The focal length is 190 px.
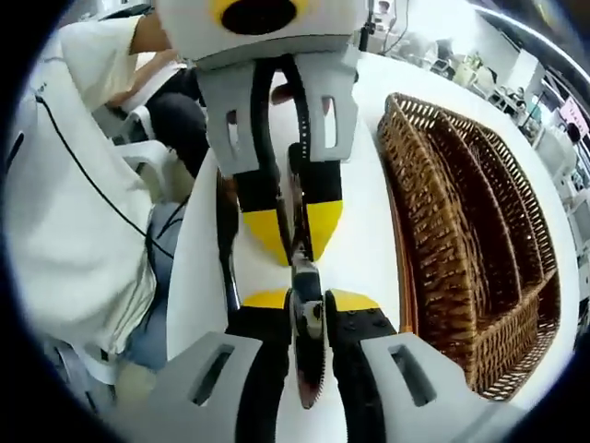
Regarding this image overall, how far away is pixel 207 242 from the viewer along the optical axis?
13.7cm

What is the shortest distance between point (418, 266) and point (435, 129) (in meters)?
0.191

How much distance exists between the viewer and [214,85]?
79mm

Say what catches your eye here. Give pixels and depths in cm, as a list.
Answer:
- bench (369, 231): 15.0 cm

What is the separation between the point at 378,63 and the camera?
415mm

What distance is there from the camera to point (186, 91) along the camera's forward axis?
2.152 ft

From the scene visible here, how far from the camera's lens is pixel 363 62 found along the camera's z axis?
1.301 feet

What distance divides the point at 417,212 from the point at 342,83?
0.370 feet

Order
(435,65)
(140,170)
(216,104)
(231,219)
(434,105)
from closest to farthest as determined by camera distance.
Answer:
(216,104) < (231,219) < (434,105) < (140,170) < (435,65)

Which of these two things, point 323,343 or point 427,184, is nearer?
point 323,343

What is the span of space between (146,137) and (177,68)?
1.342 ft

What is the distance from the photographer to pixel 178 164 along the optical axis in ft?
1.818

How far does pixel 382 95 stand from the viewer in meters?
0.285

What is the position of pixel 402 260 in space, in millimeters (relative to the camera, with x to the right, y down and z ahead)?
(75, 42, 134)

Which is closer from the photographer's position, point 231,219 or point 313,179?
point 313,179

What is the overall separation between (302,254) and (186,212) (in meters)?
0.106

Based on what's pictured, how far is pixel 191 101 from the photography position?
0.581m

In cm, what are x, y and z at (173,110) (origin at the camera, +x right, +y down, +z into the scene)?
(-46.9, -34.3, 52.5)
